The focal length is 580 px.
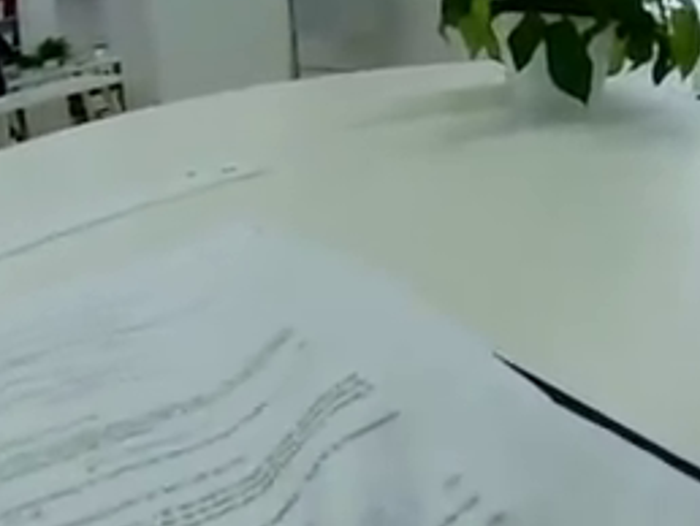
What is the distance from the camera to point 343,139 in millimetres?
560

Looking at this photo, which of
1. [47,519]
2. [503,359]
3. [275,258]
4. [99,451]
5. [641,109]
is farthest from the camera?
[641,109]

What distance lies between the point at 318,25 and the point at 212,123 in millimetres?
2965

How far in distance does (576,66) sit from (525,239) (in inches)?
15.16

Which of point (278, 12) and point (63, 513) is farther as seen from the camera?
point (278, 12)

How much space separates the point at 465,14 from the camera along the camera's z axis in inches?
27.72

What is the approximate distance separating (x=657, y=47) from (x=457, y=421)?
28.95 inches

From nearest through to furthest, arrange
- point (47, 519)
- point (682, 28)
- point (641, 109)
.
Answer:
1. point (47, 519)
2. point (682, 28)
3. point (641, 109)

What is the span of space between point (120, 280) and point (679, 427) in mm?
255

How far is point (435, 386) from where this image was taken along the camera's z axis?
0.585ft

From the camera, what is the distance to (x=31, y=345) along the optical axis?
0.722 feet

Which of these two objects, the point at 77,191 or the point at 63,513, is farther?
the point at 77,191

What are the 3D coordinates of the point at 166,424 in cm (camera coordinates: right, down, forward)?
(-5.9, 5.0, 16.9)

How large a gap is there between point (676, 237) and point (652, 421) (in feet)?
0.60

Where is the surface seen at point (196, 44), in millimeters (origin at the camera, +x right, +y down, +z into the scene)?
(-749, -1070, 2570)

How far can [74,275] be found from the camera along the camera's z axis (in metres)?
0.31

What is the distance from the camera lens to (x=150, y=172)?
0.52 metres

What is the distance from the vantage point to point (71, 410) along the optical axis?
0.18 metres

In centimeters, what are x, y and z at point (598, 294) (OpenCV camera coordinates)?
(11.5, 1.3, 24.7)

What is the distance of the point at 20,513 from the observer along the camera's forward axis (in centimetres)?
13.4

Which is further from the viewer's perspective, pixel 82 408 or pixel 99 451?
pixel 82 408

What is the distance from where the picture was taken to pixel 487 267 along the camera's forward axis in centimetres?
27.8

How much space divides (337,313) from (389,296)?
27 mm
